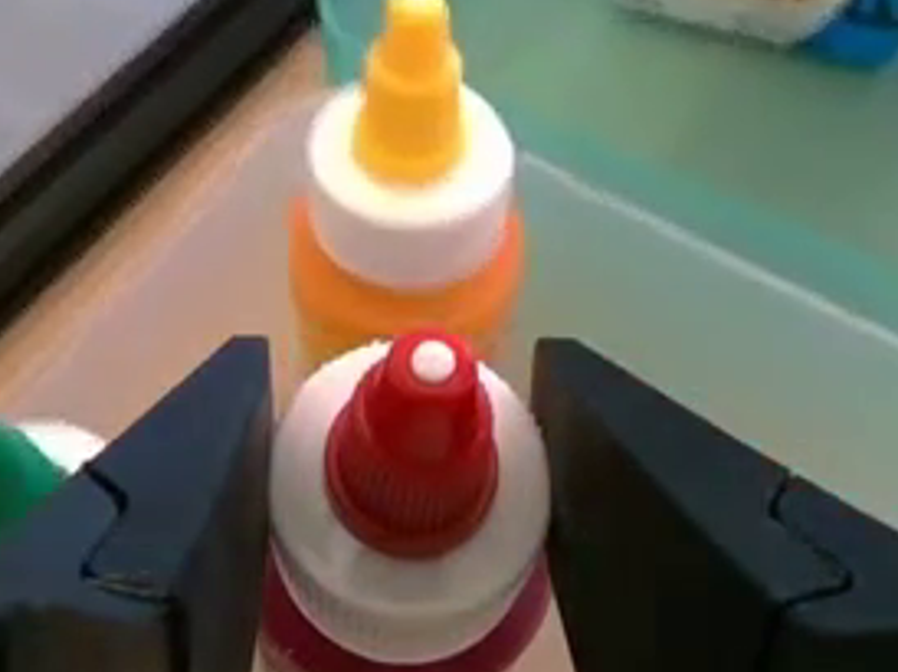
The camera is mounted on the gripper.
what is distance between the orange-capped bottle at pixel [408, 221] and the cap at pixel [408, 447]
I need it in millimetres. Roughly 56 millimetres.
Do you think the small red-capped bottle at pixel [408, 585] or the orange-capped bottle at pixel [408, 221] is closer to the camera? The small red-capped bottle is closer.
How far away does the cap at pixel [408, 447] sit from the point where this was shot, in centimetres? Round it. Around 8 centimetres.
